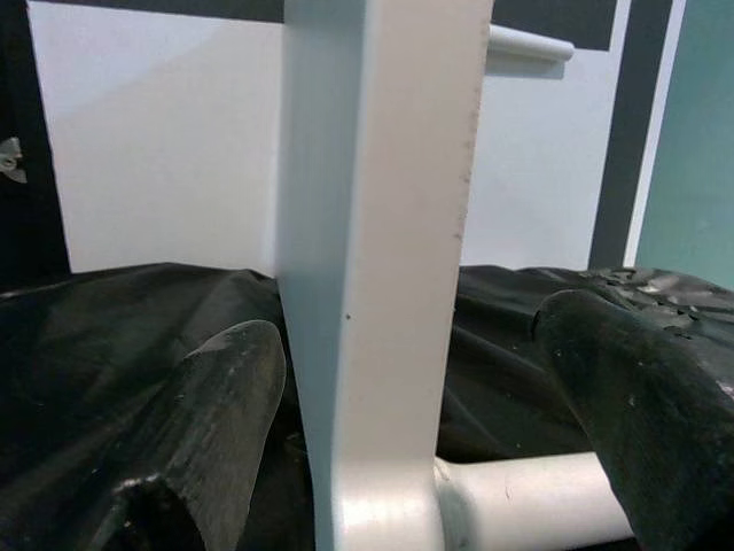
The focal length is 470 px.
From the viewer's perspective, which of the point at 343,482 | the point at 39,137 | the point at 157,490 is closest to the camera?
the point at 157,490

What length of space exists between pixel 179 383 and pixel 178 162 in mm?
523

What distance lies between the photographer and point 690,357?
7.0cm

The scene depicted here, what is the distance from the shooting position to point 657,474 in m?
0.067

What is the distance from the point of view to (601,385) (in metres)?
0.081

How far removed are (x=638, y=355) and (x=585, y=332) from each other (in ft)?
0.046

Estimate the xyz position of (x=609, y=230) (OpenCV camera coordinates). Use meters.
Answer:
(0.390, -0.072, 0.762)

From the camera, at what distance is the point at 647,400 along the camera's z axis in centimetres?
6.9

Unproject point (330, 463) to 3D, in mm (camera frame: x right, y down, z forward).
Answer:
(-14, 66, 165)

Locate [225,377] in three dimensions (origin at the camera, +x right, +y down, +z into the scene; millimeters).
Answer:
(-22, 16, 73)

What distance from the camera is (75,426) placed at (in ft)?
0.789

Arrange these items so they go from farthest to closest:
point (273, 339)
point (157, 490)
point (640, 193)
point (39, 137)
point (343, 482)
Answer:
1. point (640, 193)
2. point (39, 137)
3. point (343, 482)
4. point (273, 339)
5. point (157, 490)

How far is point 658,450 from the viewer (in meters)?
0.066

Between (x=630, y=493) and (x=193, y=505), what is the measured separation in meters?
0.064

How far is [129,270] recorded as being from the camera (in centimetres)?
50.9

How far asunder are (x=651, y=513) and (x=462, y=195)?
0.095 metres

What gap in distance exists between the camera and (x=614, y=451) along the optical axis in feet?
0.252

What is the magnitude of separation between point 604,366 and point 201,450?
6.5 centimetres

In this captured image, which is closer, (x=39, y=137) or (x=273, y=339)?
(x=273, y=339)

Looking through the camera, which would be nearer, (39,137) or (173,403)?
(173,403)

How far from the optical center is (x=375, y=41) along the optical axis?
12.7 cm

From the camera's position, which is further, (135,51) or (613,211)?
(613,211)

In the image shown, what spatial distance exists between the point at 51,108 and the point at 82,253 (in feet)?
0.512
